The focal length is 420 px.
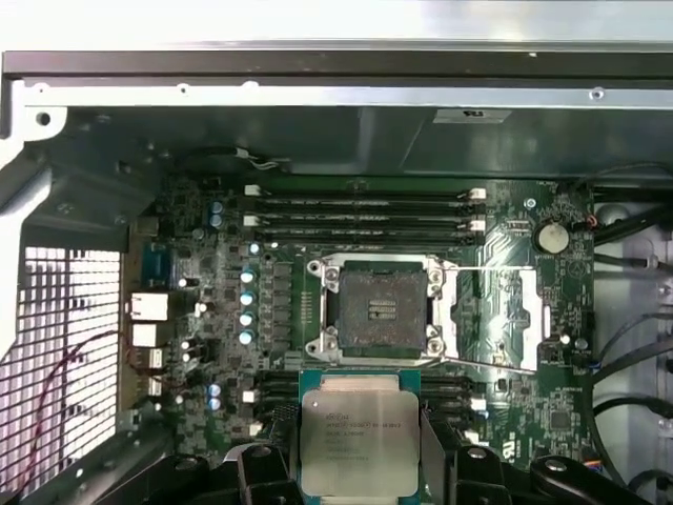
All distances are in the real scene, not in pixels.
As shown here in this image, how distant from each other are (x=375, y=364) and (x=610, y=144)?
18.5 centimetres

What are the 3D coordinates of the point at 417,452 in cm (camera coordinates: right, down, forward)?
(3.0, 7.0, 14.9)

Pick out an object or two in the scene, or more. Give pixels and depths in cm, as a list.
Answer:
- motherboard (222, 348): 28.8 cm
- open socket (381, 307): 28.2 cm
- cpu (358, 443): 15.0 cm

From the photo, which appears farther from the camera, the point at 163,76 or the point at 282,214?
the point at 282,214

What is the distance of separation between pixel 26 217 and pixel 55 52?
0.201 ft

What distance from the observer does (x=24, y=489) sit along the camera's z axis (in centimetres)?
17.2

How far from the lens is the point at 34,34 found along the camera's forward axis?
0.141 meters

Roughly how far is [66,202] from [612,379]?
34.7cm

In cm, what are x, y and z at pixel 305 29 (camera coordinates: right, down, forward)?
(-1.0, -7.6, 13.8)

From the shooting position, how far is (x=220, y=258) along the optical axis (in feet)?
0.951

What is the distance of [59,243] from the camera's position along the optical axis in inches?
7.61

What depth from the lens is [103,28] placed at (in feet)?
0.462

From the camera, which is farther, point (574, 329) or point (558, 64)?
point (574, 329)

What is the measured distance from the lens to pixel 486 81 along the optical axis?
137mm

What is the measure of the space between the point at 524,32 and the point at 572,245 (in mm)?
189

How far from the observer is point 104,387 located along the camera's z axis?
0.784ft

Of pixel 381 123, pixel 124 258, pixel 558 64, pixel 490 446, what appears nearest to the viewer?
pixel 558 64

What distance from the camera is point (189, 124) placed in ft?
0.632
